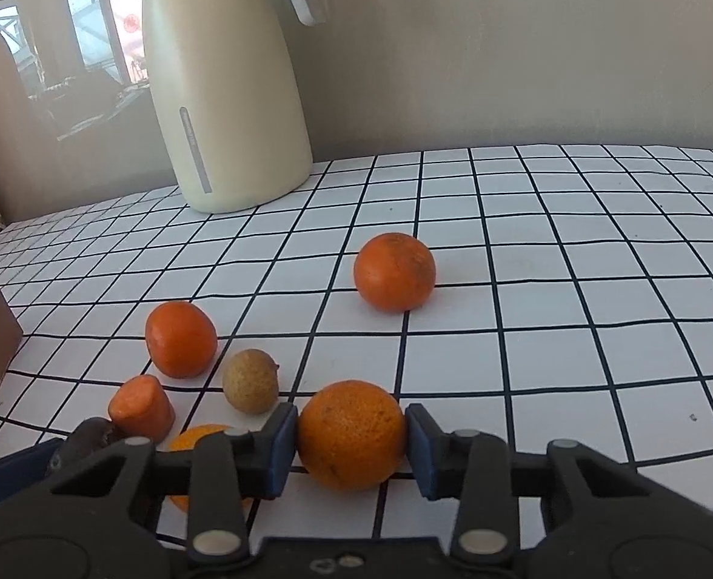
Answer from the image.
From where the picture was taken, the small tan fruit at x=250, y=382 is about 0.179 m away.
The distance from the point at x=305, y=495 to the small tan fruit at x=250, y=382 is 0.052 m.
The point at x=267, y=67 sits 0.340 m from the camera.
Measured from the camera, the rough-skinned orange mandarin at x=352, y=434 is 0.121 m away.
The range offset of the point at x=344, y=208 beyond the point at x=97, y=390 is 0.133 m.
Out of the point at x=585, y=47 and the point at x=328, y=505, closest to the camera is the point at x=328, y=505.
